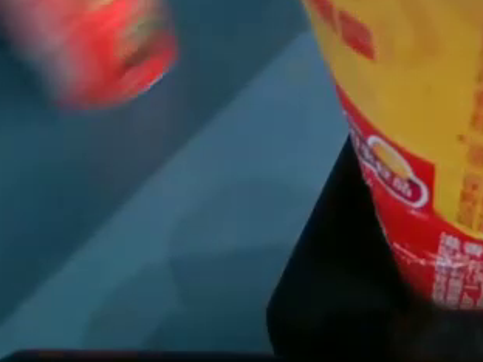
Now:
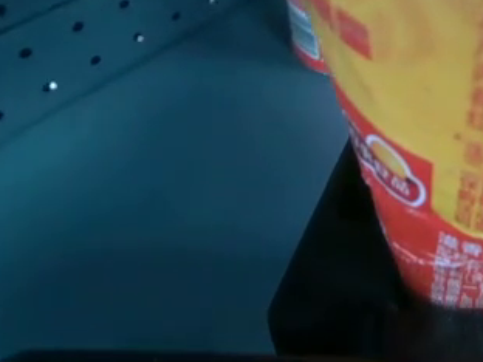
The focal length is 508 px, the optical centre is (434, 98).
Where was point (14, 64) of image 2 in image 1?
out of view
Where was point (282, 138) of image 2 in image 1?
[3, 179]
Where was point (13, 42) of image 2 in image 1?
out of view
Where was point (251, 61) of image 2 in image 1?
out of view
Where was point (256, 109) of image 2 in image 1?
out of view
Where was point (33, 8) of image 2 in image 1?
out of view
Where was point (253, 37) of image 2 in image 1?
out of view
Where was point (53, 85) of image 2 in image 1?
out of view
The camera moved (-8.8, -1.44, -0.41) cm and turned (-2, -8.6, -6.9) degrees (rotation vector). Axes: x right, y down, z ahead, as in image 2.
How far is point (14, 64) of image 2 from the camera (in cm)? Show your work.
In image 1: out of view, so can't triangulate
Depth by eye ≈ 22.7 cm
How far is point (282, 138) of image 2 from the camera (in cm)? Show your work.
In image 1: (3, 179)
Lens distortion: too large to triangulate
Depth by eye ≈ 27.0 cm
